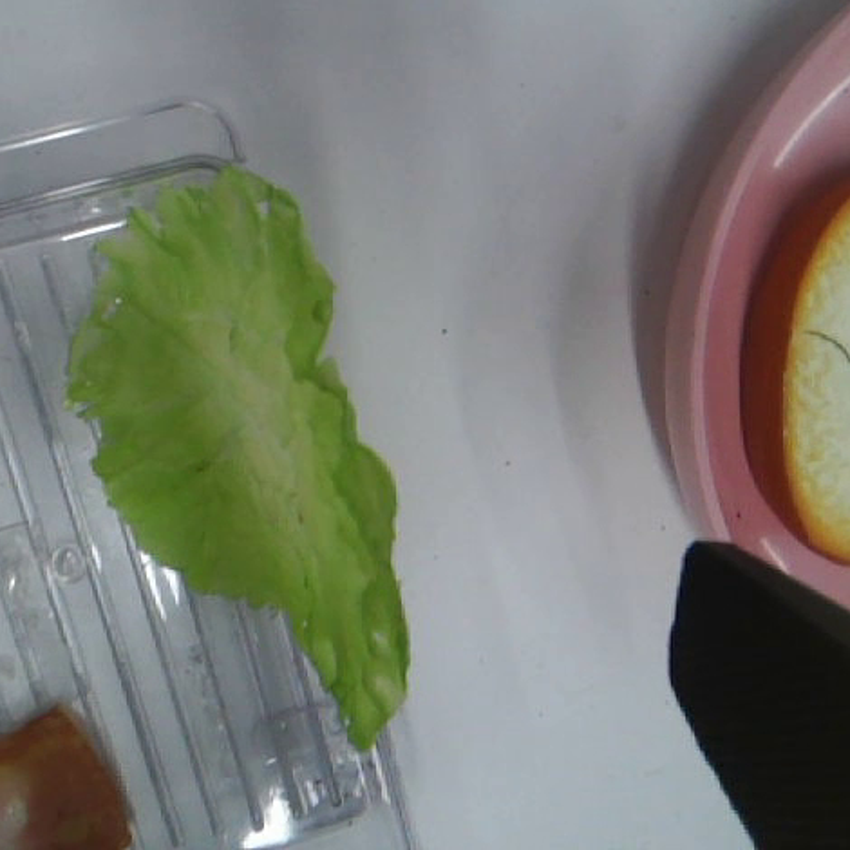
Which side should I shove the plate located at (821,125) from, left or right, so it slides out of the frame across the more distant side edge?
right
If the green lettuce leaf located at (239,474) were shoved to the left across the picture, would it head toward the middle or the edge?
the edge
